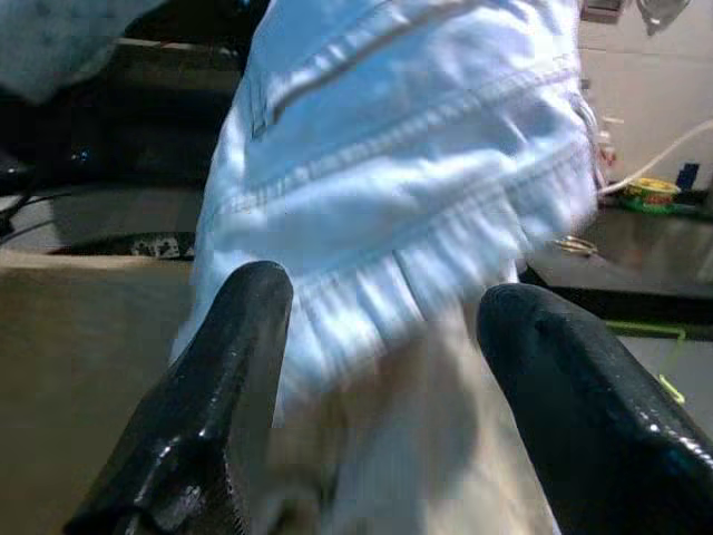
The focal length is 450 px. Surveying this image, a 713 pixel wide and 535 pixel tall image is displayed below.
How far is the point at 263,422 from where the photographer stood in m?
0.07

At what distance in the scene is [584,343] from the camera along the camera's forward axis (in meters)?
0.07

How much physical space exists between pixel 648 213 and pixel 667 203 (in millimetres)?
45

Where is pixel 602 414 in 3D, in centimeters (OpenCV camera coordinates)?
(3.4, 2.1, 6.1)

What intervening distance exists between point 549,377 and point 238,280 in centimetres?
5.8

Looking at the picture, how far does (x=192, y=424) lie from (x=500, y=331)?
0.06 metres

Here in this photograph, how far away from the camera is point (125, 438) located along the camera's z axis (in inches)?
2.31

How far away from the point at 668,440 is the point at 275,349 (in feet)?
0.20

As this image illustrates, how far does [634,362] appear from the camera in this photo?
68 millimetres

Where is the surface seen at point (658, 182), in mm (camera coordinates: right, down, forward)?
(640, -165, 946)

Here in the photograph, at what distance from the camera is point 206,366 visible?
0.06m

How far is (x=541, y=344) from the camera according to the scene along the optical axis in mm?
76

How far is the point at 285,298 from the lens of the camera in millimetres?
98

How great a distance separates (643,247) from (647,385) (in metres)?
0.96

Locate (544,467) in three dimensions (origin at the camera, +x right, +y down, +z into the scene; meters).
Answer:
(0.031, 0.033, 0.072)

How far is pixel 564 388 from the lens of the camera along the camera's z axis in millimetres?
68

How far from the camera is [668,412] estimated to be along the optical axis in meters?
0.06

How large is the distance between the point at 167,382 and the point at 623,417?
6.1cm
